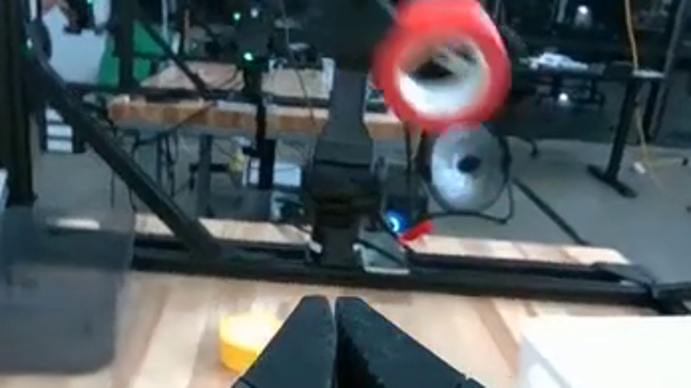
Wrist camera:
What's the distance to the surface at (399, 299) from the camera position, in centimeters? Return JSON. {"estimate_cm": 71.0}
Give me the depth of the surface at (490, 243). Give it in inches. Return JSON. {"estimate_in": 34.8}
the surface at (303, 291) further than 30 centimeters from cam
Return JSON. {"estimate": true}
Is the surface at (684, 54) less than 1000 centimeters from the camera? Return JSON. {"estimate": true}
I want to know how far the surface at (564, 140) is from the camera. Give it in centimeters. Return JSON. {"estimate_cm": 494.9}
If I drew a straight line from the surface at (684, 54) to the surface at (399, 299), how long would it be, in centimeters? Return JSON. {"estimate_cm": 478.4}
